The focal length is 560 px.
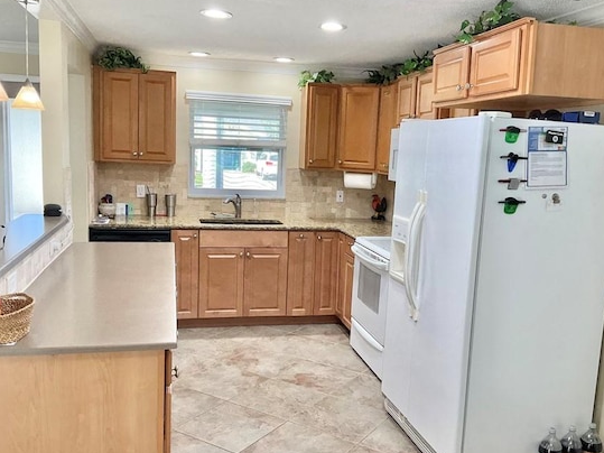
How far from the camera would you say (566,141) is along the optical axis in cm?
243

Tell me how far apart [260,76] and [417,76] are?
5.49ft

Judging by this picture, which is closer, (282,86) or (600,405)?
(600,405)

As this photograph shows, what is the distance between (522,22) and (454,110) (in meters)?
1.20

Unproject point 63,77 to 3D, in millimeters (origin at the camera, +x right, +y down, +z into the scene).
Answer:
(-1526, -950, 3629)

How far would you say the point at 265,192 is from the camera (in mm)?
5396

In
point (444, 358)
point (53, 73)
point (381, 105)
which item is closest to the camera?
point (444, 358)

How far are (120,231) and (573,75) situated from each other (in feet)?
11.2

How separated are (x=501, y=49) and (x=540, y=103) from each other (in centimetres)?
40

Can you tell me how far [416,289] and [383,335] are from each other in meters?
0.94

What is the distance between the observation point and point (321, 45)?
13.9 ft

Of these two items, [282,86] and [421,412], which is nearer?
[421,412]

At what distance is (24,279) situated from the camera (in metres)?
2.45

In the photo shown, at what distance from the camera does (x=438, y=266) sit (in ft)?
8.67

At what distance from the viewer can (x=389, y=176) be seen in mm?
4344

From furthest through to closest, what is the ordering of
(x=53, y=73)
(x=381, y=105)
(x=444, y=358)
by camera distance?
(x=381, y=105) > (x=53, y=73) > (x=444, y=358)

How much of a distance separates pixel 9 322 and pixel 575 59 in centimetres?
254

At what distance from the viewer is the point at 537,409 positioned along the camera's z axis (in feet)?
8.49

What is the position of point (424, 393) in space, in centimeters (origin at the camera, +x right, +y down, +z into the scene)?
(62, 85, 279)

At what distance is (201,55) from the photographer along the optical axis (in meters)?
4.93

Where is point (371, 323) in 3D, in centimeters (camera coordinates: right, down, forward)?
(49, 68, 388)

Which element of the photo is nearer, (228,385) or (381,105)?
(228,385)

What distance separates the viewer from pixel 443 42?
12.6 ft
